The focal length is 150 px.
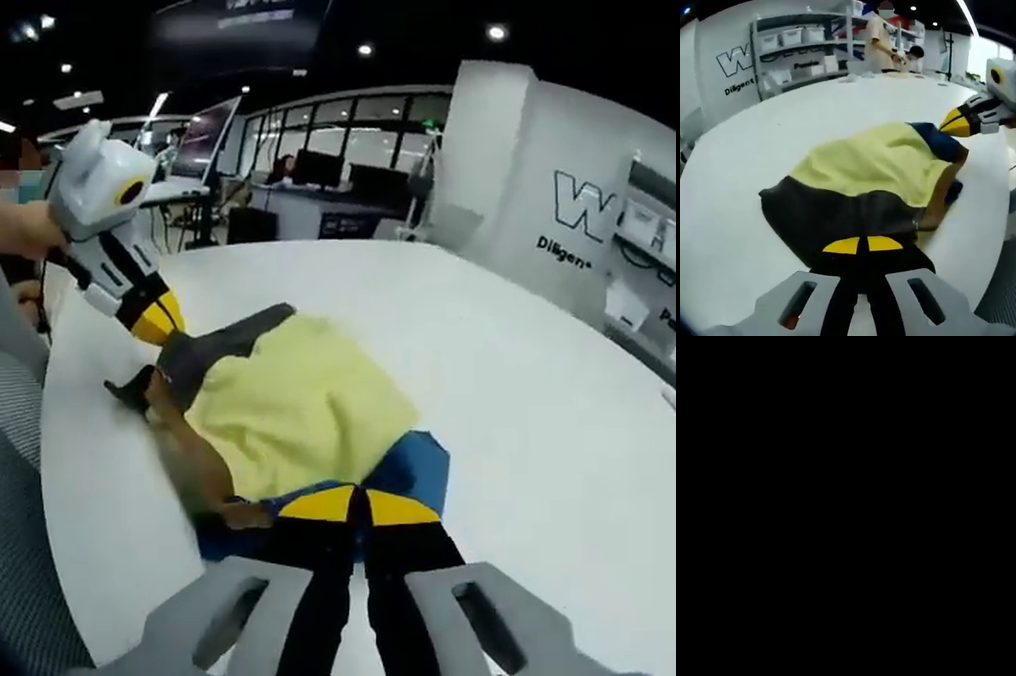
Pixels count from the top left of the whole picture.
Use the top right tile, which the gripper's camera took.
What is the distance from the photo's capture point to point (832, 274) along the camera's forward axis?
0.061 m

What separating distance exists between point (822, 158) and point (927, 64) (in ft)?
17.685

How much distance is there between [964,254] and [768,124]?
1.961 ft

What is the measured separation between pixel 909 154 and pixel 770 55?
269.0 centimetres

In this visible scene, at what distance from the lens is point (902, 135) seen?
21.2 centimetres

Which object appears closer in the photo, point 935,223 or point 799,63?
point 935,223

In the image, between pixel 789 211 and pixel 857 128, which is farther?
pixel 857 128

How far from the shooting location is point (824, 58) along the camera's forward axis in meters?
1.881

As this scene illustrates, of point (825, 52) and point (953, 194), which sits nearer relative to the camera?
point (953, 194)

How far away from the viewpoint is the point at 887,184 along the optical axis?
0.550ft

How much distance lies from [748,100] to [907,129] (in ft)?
8.498

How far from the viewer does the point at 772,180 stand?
243 mm

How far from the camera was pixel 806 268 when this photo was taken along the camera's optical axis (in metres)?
0.133

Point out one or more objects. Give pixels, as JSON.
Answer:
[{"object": "white table", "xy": [723, 189]}]

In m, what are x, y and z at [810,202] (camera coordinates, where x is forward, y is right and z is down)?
(0.167, -0.044, 0.040)

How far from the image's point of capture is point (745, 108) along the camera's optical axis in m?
1.871

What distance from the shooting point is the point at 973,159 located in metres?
0.237

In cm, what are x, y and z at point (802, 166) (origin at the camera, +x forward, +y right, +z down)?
(19.8, -6.3, -0.2)
